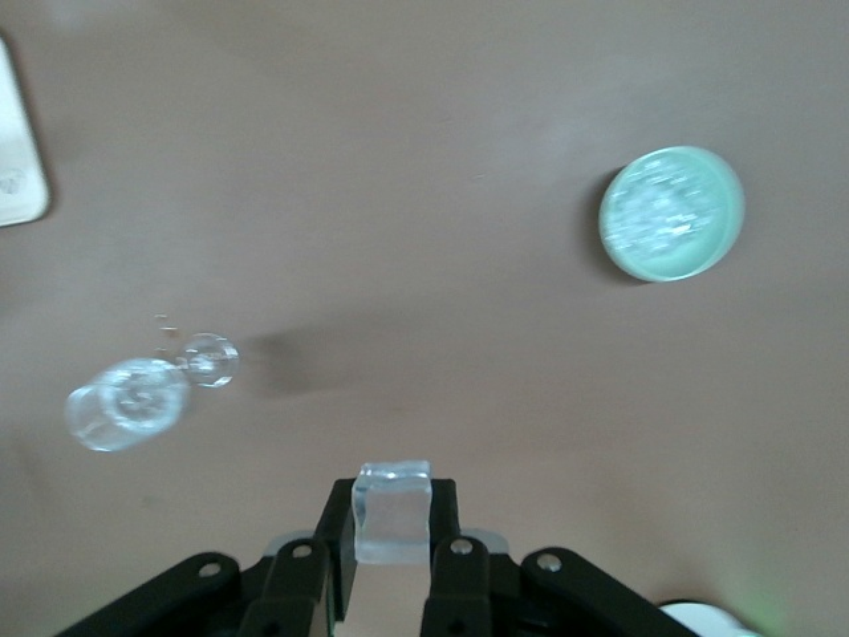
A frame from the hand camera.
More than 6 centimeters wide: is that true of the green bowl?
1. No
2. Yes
2
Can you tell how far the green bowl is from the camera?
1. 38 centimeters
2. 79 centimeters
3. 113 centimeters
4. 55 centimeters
4
